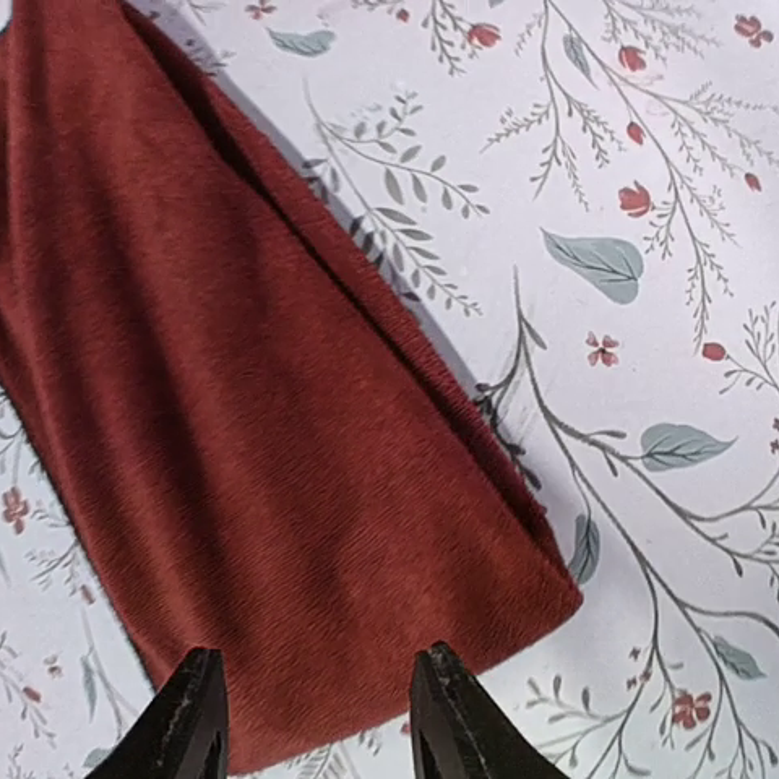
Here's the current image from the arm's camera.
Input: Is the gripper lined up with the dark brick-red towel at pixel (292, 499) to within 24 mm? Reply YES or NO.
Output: YES
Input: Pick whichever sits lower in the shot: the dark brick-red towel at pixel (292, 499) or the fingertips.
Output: the fingertips
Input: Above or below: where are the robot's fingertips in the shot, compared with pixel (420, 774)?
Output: above
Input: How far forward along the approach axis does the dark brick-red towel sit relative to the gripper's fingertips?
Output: approximately 69 mm
